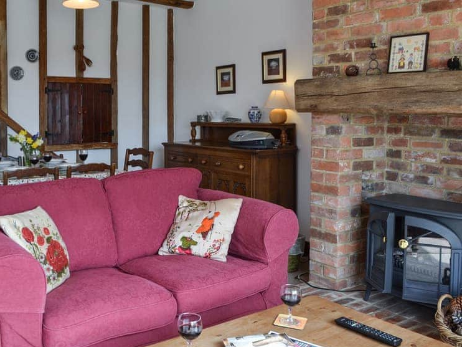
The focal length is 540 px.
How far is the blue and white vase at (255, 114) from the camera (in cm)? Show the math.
Opposite edges: (254, 106), (254, 123)
Actual span ≈ 17.0 cm
Apparent span = 123 - 106 = 17 px
Distance from the camera = focal length * actual span / apparent span = 540 * 17.0 / 17 = 540.0 cm
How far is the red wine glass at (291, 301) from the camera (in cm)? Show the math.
Opposite edges: (292, 284), (287, 324)
Actual span ≈ 16.8 cm
Apparent span = sqrt((292 - 287)^2 + (324 - 284)^2) = 40 px
Distance from the camera = focal length * actual span / apparent span = 540 * 16.8 / 40 = 226.8 cm
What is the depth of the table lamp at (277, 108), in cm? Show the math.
Opposite edges: (277, 89), (277, 123)
Actual span ≈ 31.7 cm
Apparent span = 123 - 89 = 34 px
Distance from the camera = focal length * actual span / apparent span = 540 * 31.7 / 34 = 503.5 cm
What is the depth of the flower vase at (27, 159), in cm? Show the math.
Opposite edges: (27, 150), (28, 166)
Actual span ≈ 13.7 cm
Apparent span = sqrt((28 - 27)^2 + (166 - 150)^2) = 16 px
Distance from the camera = focal length * actual span / apparent span = 540 * 13.7 / 16 = 462.4 cm
